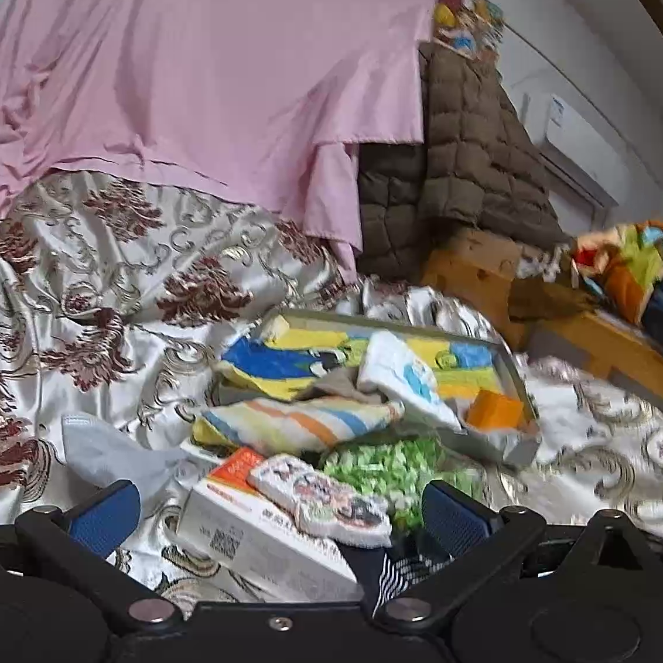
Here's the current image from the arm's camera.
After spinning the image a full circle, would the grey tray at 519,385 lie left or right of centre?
right
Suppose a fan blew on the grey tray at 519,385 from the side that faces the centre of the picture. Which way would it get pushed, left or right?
right
